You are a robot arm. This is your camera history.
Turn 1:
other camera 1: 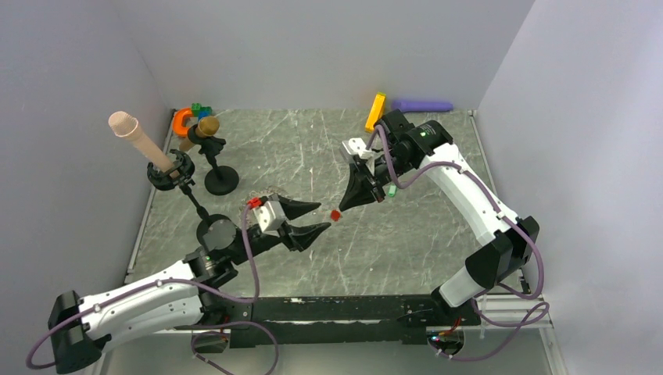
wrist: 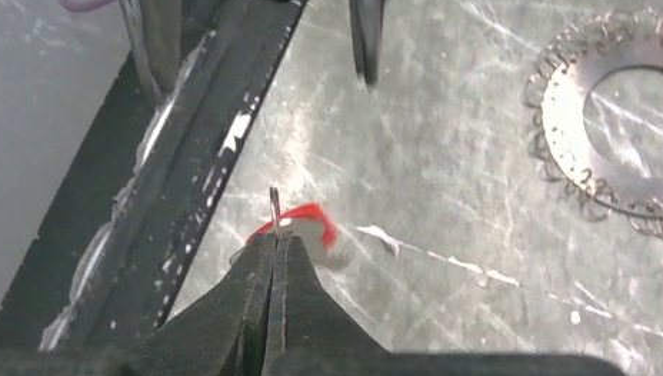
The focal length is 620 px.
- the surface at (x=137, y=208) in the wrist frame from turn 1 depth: 453 millimetres
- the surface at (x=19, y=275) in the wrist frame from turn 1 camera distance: 443 millimetres
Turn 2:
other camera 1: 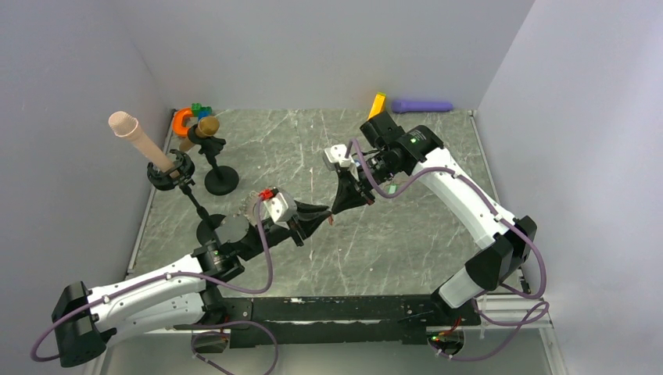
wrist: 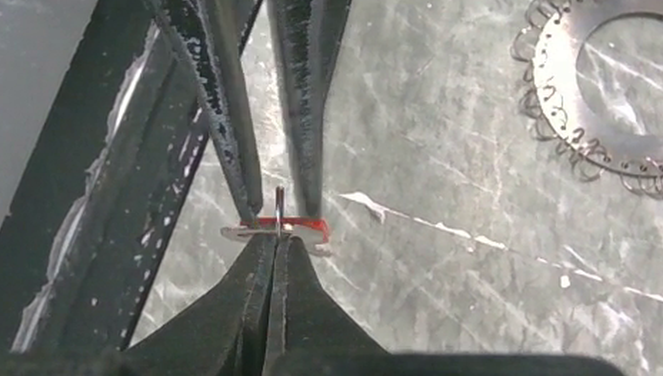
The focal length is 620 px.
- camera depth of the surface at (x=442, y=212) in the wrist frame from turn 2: 416 millimetres
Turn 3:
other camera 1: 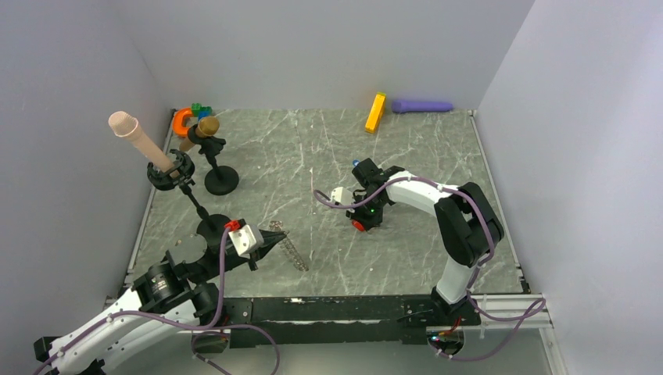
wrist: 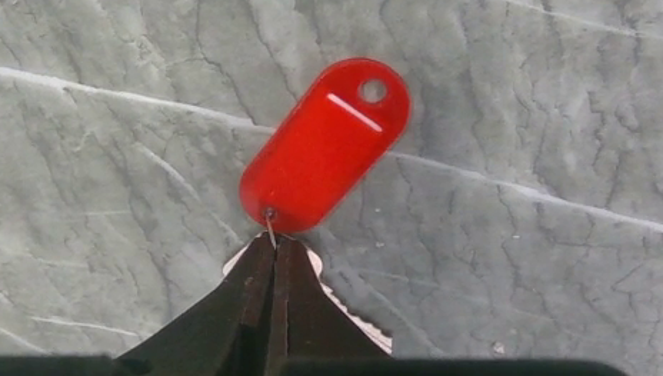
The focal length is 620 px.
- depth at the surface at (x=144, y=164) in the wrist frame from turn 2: 434 millimetres
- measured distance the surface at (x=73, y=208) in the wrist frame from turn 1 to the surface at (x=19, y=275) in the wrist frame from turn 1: 61 millimetres
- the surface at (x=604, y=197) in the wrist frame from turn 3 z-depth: 146 millimetres
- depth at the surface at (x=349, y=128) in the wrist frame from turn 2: 431 millimetres
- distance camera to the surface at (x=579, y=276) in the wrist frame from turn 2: 402 millimetres
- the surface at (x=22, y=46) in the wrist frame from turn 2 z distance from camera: 457 millimetres
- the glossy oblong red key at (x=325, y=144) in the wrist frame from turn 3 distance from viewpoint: 137 millimetres
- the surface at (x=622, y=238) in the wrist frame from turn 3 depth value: 152 millimetres
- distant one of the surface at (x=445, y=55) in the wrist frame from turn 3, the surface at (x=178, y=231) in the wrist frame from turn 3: the surface at (x=178, y=231) in the wrist frame from turn 3
